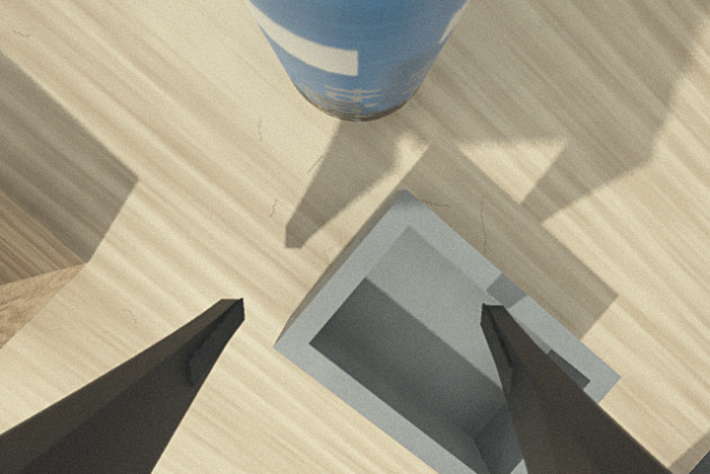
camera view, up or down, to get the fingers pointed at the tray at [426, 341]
down

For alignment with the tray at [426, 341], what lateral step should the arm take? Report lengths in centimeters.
right: 2.2 centimetres

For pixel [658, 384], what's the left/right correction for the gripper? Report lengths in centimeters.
right: 12.3 centimetres

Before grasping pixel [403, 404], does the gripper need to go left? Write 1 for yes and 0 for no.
0

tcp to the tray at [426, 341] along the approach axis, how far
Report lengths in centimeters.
approx. 2.7 centimetres

